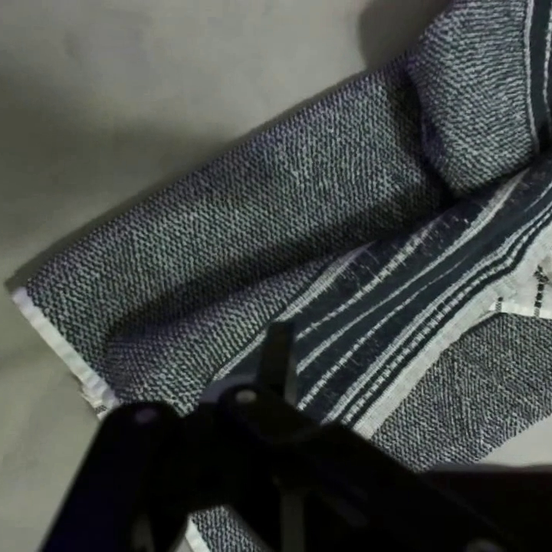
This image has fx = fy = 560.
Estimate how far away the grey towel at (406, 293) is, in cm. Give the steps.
Physical size ≈ 24.5 cm
Opposite edges: (324, 98), (476, 459)
Apparent size = √((476 - 324)² + (459 - 98)²) = 392 px
Depth = focal length × physical size / apparent size = 560 × 24.5 / 392 = 35.0 cm
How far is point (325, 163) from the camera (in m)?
0.330
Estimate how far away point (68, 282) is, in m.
0.319
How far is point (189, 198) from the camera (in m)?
0.324
